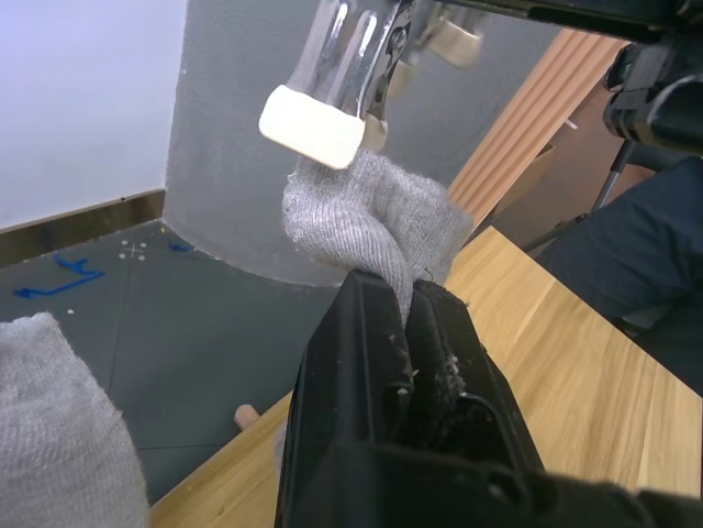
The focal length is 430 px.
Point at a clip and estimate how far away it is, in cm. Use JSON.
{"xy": [328, 83], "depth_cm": 9.1}
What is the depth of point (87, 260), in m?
0.852
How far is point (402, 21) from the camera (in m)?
0.096
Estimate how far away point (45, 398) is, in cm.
8.7
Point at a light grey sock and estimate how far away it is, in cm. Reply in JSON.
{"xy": [374, 226], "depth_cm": 9.1}
